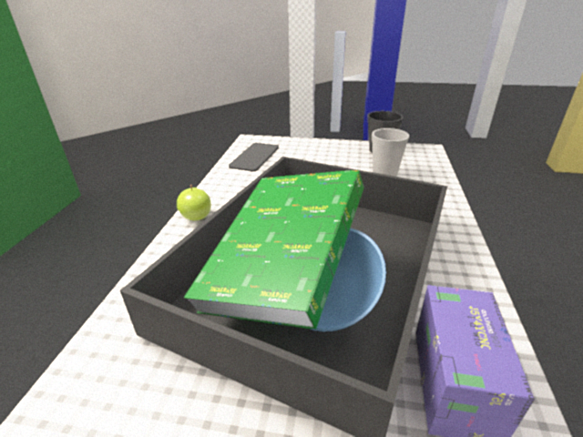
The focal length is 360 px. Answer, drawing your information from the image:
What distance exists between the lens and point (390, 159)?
0.724m

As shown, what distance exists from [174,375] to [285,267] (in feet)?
0.557

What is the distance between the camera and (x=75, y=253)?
70.71 inches

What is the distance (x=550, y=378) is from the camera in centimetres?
120.2

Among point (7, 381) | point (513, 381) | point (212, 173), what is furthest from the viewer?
point (7, 381)

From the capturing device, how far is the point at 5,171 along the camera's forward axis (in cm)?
176.9

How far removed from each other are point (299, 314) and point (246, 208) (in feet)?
0.653

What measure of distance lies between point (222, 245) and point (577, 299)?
1.663 meters

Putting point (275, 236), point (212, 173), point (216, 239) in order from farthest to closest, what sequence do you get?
point (212, 173)
point (216, 239)
point (275, 236)

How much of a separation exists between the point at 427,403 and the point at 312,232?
205mm

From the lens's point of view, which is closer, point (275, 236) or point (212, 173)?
point (275, 236)

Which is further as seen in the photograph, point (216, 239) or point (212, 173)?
point (212, 173)

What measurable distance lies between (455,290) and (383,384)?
12.4cm

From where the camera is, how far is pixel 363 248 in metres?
0.436

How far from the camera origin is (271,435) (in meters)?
0.340

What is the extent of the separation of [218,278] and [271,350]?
0.115m

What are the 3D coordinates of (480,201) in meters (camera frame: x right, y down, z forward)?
(1.127, -0.100, 2.157)

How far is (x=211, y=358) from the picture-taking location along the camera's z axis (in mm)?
383

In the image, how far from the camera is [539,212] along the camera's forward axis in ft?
6.719

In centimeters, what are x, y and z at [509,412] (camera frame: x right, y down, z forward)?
(18.1, 16.1, 30.0)

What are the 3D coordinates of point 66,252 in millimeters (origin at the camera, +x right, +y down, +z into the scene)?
(-1119, 170, 1803)

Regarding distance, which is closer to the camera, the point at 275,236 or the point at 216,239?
the point at 275,236

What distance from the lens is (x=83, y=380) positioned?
0.390 metres
